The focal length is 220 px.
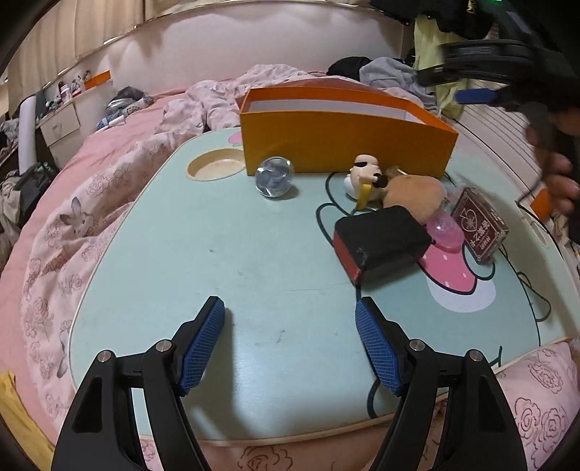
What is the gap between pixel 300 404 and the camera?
88 millimetres

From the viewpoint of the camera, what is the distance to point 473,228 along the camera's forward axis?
0.456 feet

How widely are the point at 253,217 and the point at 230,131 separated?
21.2 centimetres

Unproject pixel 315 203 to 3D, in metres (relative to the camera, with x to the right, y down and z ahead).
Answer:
(0.024, -0.034, 0.187)

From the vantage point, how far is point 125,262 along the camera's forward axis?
14.5cm

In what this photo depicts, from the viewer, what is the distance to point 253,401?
0.291 feet

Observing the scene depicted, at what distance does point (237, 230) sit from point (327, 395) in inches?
5.06

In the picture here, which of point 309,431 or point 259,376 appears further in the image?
point 259,376

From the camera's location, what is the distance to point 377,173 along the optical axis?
0.536 feet

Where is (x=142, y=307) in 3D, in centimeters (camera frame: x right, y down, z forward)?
(-9.7, 4.3, 12.1)

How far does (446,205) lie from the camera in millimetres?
189

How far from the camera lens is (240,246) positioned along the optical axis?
0.513ft

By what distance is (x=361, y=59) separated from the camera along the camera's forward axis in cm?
86.1

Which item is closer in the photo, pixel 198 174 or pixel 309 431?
pixel 309 431

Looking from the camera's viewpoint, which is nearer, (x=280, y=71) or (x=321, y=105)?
(x=321, y=105)

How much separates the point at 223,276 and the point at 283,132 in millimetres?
130

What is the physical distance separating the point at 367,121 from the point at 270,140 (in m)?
0.09

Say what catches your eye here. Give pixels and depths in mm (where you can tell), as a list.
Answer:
- pink ball (444, 230): 149 mm
- teal lap table (224, 253): 153 mm
- clear ball (274, 176)
- brown plush (413, 195): 152 mm
- small white figurine (362, 177): 164 mm
- maroon card pack (480, 228)
